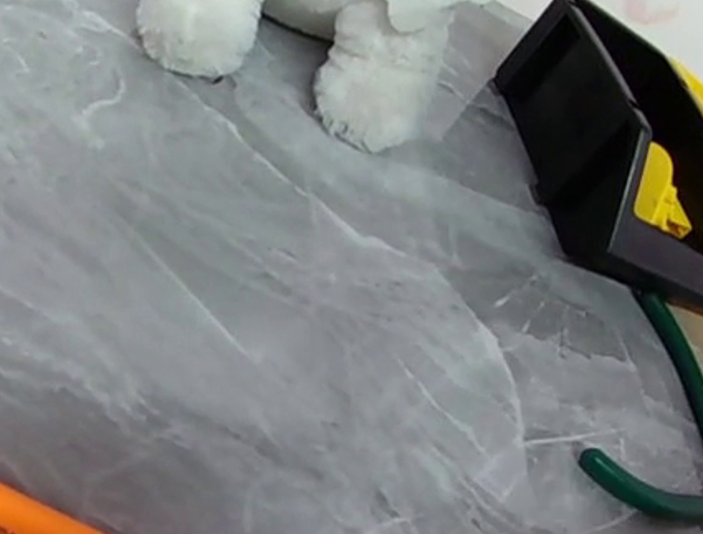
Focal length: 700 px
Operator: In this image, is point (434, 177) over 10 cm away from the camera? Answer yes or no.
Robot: yes
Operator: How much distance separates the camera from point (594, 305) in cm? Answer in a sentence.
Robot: The z-distance from the camera to point (594, 305) is 33.1 cm.
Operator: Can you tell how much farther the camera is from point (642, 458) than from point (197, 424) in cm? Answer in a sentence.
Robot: Measured from the camera, point (642, 458) sits behind point (197, 424) by 9.8 cm.
